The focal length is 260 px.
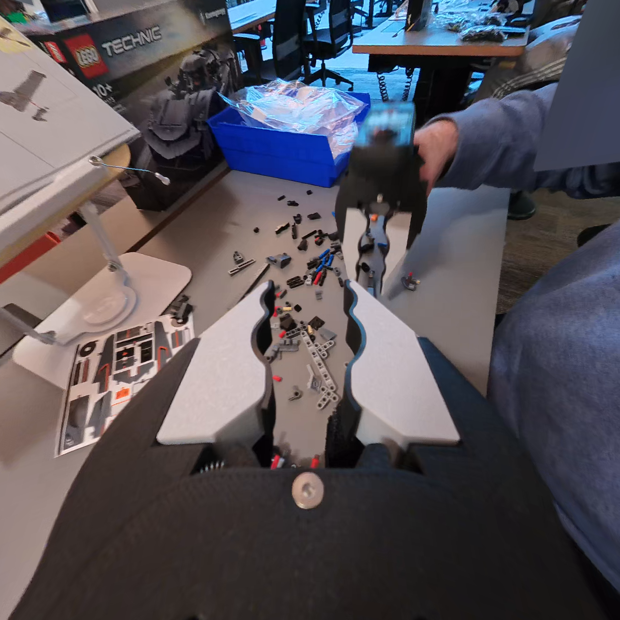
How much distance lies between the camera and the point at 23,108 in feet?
0.90

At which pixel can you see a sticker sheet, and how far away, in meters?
(124,362), 0.340 meters

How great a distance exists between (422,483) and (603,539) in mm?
322

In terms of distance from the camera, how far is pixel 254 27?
6.847 ft

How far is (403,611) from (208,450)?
0.05 m

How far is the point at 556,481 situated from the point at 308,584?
35.0 centimetres

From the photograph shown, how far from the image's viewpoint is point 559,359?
0.26 metres

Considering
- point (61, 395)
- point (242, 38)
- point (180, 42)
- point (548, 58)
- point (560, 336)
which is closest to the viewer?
point (560, 336)

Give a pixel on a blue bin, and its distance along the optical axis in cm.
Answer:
(278,151), 51.8 cm

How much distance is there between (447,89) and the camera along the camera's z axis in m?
1.83

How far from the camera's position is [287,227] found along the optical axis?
0.48 m

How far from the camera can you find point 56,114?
0.29m

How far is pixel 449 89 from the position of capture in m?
1.83

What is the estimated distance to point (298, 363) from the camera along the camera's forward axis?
1.057ft

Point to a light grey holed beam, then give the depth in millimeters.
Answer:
(320, 362), 312 millimeters

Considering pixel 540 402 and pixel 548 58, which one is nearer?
pixel 540 402

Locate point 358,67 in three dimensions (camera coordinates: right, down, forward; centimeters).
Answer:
(62.3, -308.8, 331.0)

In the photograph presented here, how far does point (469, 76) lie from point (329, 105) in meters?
2.05

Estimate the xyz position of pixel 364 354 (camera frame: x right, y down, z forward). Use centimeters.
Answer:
(1.8, 1.5, 8.6)

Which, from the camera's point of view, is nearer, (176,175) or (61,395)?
(61,395)
